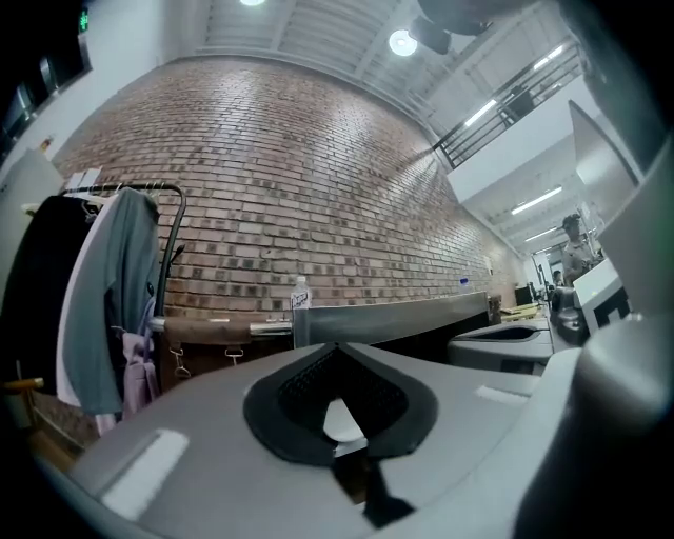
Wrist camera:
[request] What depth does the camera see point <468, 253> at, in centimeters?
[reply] 168.7 centimeters.
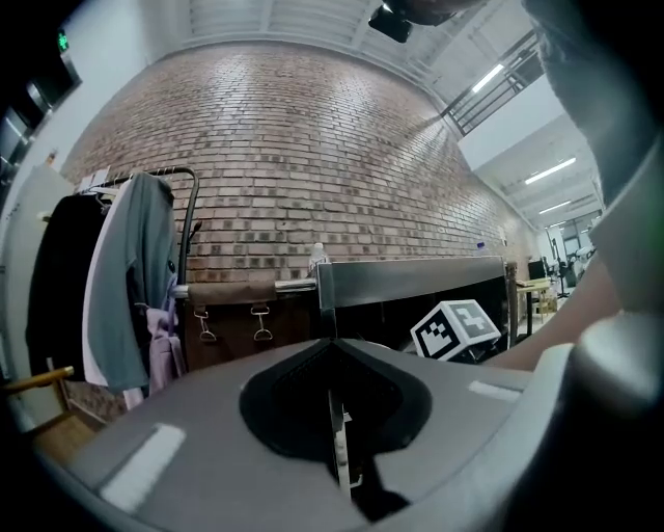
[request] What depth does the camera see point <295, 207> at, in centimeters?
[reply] 75.5 centimeters.
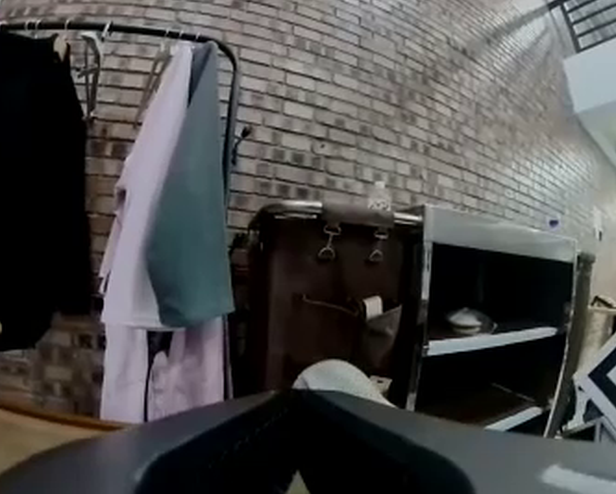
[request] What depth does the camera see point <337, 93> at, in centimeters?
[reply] 100.7 centimeters.
